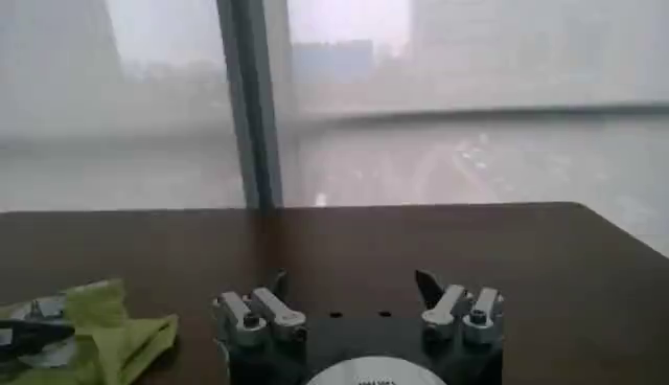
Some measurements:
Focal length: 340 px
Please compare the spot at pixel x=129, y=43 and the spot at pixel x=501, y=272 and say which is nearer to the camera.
spot at pixel x=501, y=272
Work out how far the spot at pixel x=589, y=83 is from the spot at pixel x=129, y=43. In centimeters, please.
100.9
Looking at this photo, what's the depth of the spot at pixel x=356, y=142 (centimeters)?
80.1
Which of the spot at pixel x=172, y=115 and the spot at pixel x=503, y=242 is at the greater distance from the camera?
spot at pixel x=172, y=115
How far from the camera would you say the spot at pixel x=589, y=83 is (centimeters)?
72.1
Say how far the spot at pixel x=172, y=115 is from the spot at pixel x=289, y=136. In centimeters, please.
27.7
